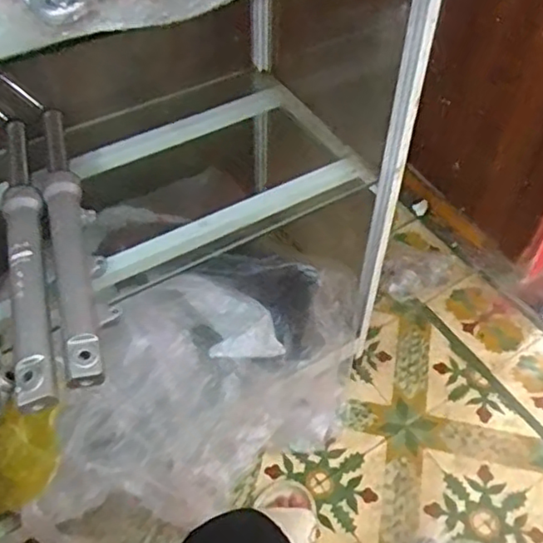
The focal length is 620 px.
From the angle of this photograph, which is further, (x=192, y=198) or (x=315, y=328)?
(x=192, y=198)

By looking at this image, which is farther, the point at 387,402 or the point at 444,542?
the point at 387,402

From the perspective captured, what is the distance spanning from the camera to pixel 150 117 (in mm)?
1047

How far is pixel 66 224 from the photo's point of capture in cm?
80.1

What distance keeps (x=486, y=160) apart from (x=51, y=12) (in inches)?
39.40

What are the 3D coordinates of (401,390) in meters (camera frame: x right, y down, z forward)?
(0.255, 0.231, 1.242)

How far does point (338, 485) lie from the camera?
1.117 m

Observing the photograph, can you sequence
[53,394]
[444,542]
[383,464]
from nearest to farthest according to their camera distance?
[53,394], [444,542], [383,464]

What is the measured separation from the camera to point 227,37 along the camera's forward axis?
39.73 inches

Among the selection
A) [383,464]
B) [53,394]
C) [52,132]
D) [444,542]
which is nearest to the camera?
[53,394]

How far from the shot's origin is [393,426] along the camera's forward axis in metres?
1.191

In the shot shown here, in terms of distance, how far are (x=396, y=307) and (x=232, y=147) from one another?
51.5 cm

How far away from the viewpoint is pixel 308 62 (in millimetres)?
1099

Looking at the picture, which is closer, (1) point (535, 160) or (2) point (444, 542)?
(2) point (444, 542)

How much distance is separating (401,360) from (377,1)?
0.698 meters

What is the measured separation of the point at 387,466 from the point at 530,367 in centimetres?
36.9

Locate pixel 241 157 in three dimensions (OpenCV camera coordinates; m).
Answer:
(-0.057, -0.217, 1.159)

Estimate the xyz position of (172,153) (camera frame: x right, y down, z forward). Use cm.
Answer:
(-16.9, -20.2, 103.7)

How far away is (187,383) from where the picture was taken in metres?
1.039

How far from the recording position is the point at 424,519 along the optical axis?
1.084 meters

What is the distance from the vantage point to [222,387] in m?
1.073

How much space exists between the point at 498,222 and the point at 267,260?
0.546m

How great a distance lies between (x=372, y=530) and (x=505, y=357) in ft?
1.475
